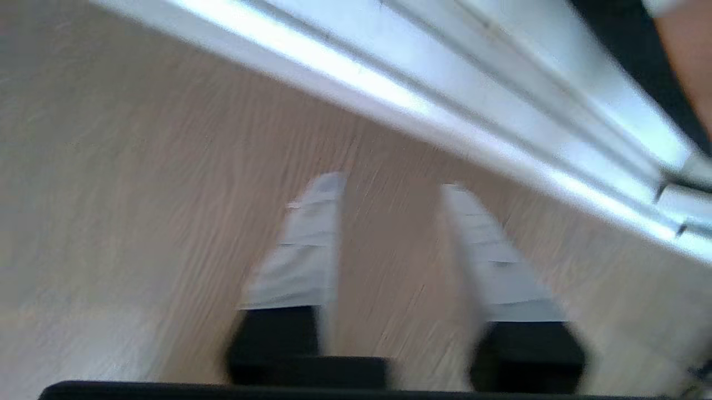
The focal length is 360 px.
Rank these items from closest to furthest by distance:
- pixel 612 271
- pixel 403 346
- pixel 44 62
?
pixel 44 62 → pixel 403 346 → pixel 612 271

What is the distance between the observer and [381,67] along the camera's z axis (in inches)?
11.26

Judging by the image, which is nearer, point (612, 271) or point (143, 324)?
point (143, 324)

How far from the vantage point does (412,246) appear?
0.476 m

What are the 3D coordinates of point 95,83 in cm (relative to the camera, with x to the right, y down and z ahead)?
(-18.4, -8.6, 25.5)

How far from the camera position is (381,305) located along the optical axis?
484 millimetres

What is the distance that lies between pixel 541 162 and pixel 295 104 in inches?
11.88

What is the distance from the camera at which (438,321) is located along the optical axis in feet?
1.849

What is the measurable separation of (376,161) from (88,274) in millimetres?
282

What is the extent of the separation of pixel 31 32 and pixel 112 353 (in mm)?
260

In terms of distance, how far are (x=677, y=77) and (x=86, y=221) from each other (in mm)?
483

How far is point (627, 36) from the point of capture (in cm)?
27.5

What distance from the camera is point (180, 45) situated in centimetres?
27.3

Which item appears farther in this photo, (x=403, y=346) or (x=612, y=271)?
(x=612, y=271)

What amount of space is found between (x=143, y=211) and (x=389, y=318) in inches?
13.23

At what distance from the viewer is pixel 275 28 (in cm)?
23.9

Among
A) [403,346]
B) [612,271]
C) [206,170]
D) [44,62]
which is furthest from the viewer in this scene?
[612,271]

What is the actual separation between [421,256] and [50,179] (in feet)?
1.299

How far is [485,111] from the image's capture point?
1.178 feet

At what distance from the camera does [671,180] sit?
0.586 meters

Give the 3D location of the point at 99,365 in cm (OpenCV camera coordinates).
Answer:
(-22.9, 14.4, 32.1)

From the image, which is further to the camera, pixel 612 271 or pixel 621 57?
pixel 612 271

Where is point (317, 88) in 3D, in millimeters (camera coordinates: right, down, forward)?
(-35, -104, 326)
